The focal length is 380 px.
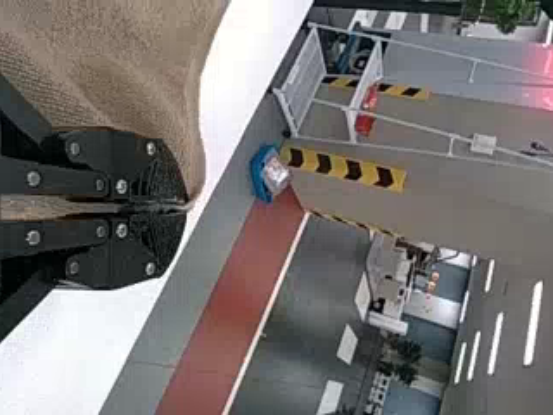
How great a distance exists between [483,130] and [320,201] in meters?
1.15

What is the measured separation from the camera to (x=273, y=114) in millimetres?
2208

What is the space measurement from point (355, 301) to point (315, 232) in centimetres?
329.7

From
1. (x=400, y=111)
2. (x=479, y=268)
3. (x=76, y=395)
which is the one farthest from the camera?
(x=479, y=268)

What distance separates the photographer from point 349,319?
622.3 cm

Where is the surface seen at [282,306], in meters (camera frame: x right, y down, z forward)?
(0.059, 0.836, 3.172)

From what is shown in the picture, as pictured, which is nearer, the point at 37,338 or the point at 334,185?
the point at 37,338

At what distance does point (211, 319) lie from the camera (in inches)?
85.11

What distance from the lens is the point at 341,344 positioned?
20.172ft

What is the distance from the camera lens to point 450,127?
6.906ft

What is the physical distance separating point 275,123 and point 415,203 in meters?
0.96

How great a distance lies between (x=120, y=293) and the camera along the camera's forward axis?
0.35 metres

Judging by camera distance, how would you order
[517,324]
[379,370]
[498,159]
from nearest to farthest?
[498,159]
[517,324]
[379,370]

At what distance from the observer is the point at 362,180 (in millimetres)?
2170

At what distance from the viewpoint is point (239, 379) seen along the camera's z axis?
2.74m

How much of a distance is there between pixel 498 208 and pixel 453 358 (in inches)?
472.33

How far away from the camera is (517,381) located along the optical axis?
17.251 feet

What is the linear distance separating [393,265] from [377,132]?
193.58 inches

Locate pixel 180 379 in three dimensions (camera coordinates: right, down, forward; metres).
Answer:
(-0.498, 0.904, 2.025)

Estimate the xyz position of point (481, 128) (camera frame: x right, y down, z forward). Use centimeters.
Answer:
(117.8, -45.3, 204.3)

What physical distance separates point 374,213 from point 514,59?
4.358 feet

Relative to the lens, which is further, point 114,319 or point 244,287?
point 244,287

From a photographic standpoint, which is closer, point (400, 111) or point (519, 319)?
point (400, 111)
